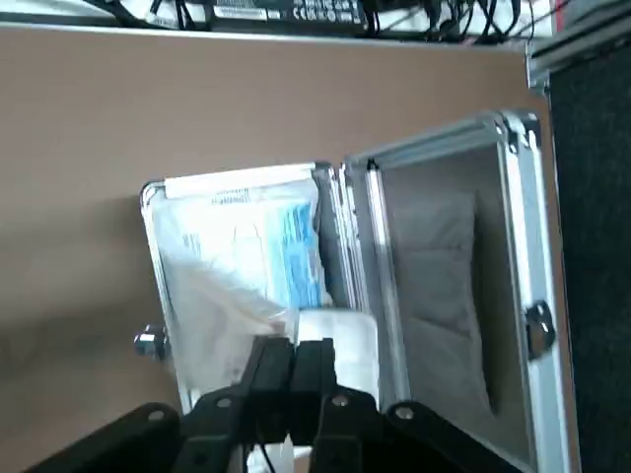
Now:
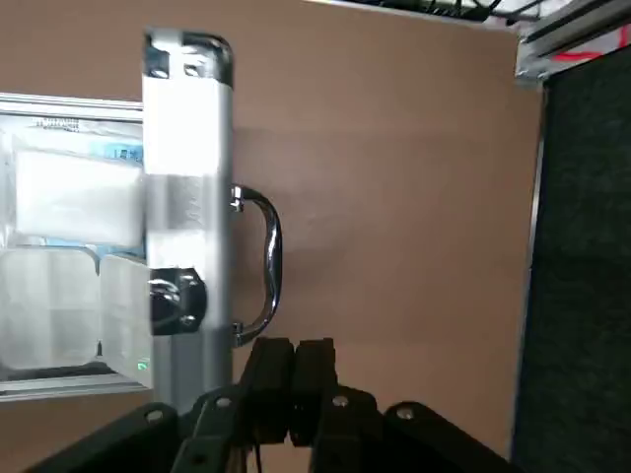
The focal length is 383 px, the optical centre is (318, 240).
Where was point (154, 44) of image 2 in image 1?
[510, 127]
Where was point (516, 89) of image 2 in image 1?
[528, 97]
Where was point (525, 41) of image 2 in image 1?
[531, 58]
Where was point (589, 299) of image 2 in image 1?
[617, 259]
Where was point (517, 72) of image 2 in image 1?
[529, 84]
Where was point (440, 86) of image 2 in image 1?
[477, 104]
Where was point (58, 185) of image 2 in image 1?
[241, 257]
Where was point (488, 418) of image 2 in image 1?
hidden
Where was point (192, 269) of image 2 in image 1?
[545, 302]
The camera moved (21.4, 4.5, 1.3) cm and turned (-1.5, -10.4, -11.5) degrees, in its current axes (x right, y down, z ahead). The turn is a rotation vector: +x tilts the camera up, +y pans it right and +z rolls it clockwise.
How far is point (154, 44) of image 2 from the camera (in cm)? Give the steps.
In image 1: (510, 127)
Lens distortion: small
With the camera's turn undone = (510, 127) rotated by (1.5, 10.4, 11.5) degrees = (632, 155)
Shift in x = 632 - 154 = 478 px
Pixels from centre = 632 - 318 = 314 px
Depth = (focal length * move right - pixels from centre * move ahead) / shift = (383 * 21.4 - 314 * 1.3) / 478 = (8196.2 - 408.2) / 478 = 7788 / 478 = 16.3 cm
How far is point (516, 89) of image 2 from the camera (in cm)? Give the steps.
In image 1: (528, 97)
Lens distortion: small
With the camera's turn undone = (528, 97) rotated by (1.5, 10.4, 11.5) degrees = (663, 124)
Shift in x = 663 - 516 = 147 px
Pixels from centre = 663 - 318 = 345 px
Depth = (focal length * move right - pixels from centre * move ahead) / shift = (383 * 21.4 - 345 * 1.3) / 147 = (8196.2 - 448.5) / 147 = 7747.7 / 147 = 52.7 cm
